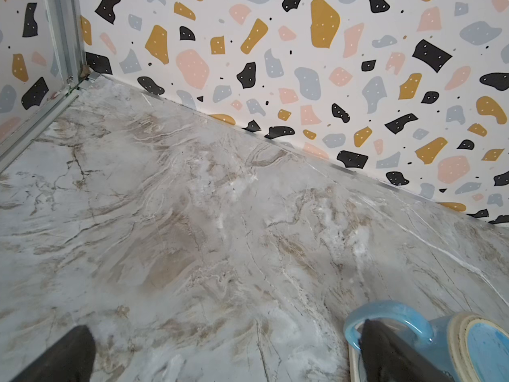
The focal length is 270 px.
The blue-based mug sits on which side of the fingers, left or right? Right.
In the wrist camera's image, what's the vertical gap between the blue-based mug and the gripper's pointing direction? 0.111 m down.
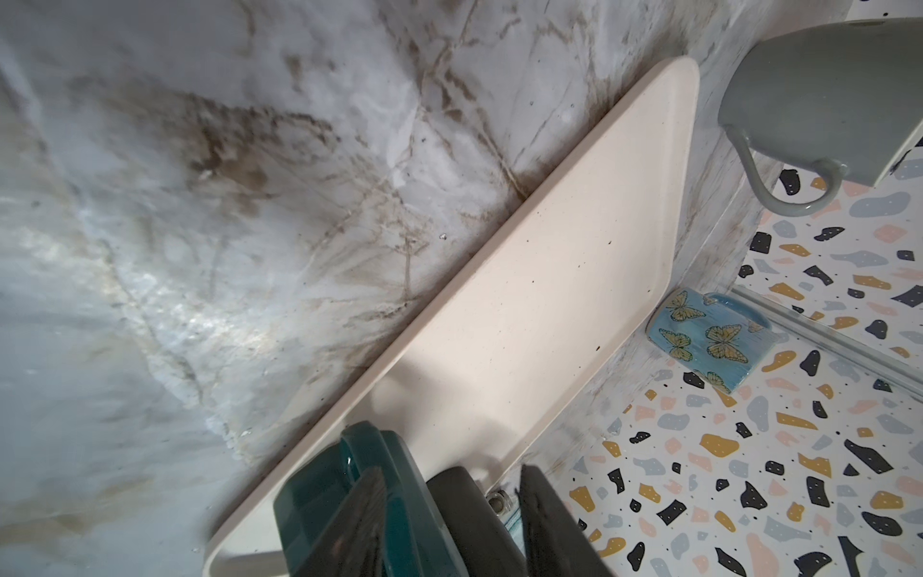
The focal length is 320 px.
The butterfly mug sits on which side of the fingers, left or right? Right.
